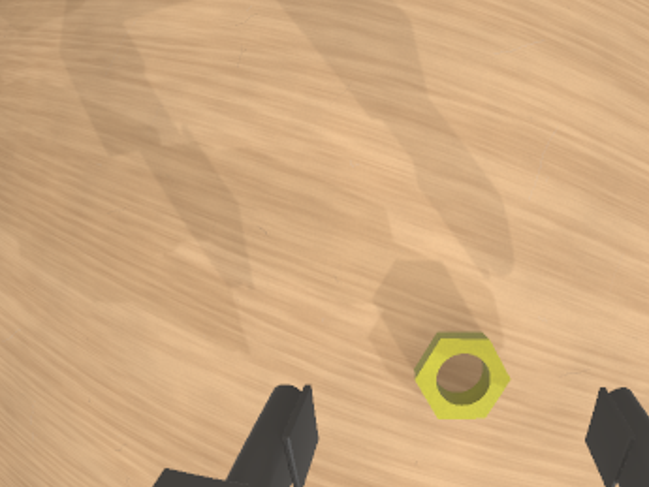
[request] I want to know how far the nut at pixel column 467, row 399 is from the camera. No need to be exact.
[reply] The camera is separated from the nut at pixel column 467, row 399 by 12 centimeters.
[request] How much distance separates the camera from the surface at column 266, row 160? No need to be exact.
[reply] Along the camera's viewing axis, the surface at column 266, row 160 is 14 centimeters out.
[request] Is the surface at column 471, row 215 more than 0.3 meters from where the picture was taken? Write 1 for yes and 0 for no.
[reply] 0
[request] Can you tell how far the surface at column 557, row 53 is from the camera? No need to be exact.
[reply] In this image, the depth of the surface at column 557, row 53 is roughly 13 centimeters.
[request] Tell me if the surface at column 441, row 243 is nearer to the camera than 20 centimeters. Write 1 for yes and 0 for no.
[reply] 1
